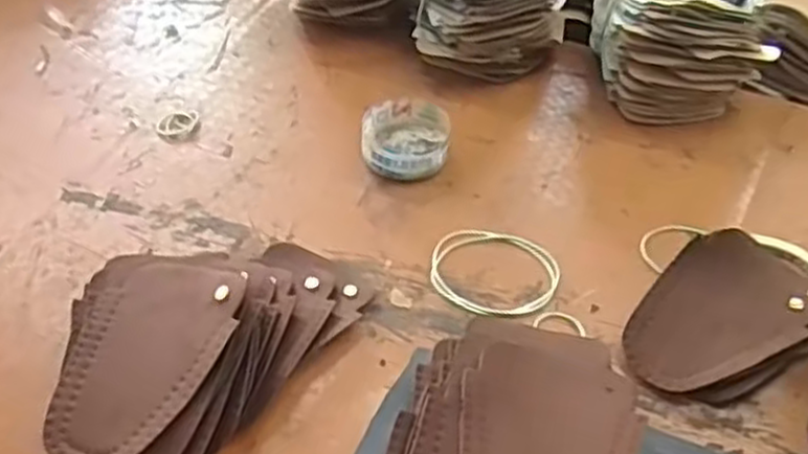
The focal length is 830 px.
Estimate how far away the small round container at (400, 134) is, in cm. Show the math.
Opposite edges: (360, 139), (449, 139)
True size ~ 6.5 cm
Size in pixels = 449 - 360 = 89 px
Depth = focal length * true size / size in pixels = 830 * 6.5 / 89 = 60.6 cm
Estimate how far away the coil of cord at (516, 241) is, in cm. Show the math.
Opposite edges: (429, 263), (560, 280)
True size ~ 8.5 cm
Size in pixels = sqrt((560 - 429)**2 + (280 - 263)**2) = 132 px
Depth = focal length * true size / size in pixels = 830 * 8.5 / 132 = 53.4 cm
